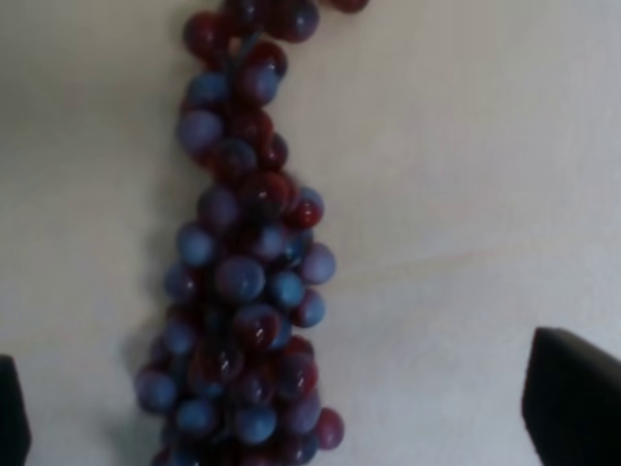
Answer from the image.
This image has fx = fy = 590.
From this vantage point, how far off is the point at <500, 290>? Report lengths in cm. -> 28.8
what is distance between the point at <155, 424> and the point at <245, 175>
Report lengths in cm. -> 13.6
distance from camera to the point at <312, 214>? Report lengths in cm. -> 26.1
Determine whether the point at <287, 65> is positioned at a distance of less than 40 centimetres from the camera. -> Yes.
